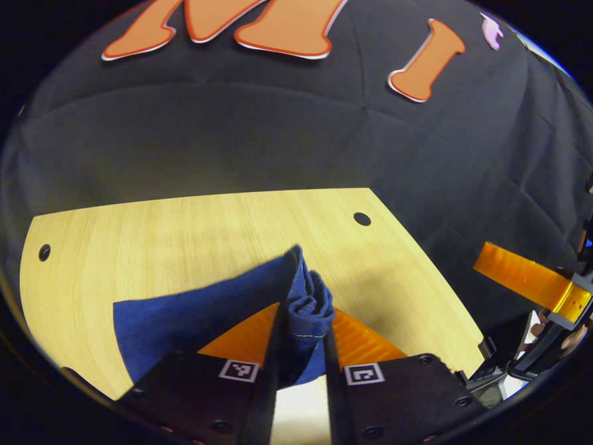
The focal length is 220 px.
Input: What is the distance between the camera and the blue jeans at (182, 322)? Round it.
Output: 20 cm
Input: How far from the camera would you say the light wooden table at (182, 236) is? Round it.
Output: 29 cm
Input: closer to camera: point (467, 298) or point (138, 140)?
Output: point (138, 140)
